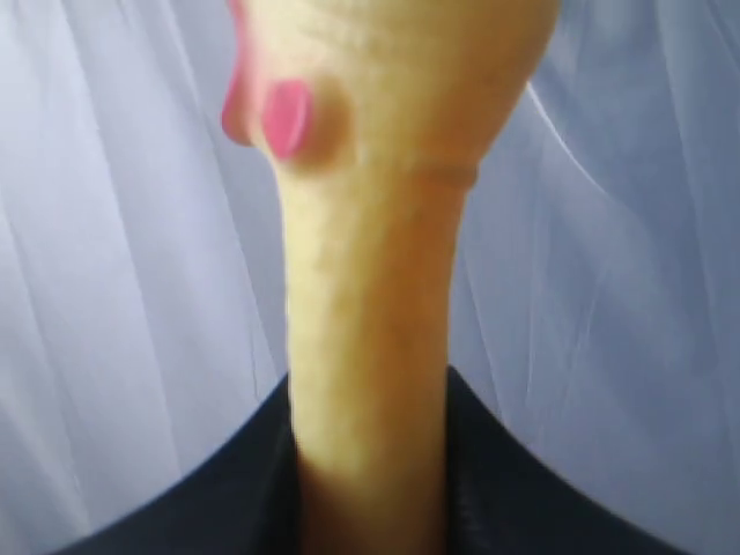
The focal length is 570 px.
(1) Find the depth of pixel [636, 524].
Solution: 0.710 m
(2) I want to know how far pixel [259, 398] is from the camera.
Solution: 0.644 m
(3) Given pixel [361, 466] and pixel [738, 29], return the one closer to the camera.
Solution: Pixel [361, 466]
(4) Which is farther from the spot the photo was taken from, pixel [666, 58] or pixel [452, 441]?
Solution: Pixel [666, 58]
(5) Please compute the straight-line distance between pixel [636, 524] and pixel [666, 58].
Solution: 0.567 m
(6) From where this photo was taken, how far away is pixel [672, 535]?
Solution: 0.714 m
(7) How far apart are pixel [738, 29] and pixel [361, 466] in real space, point to point?
Solution: 0.807 m
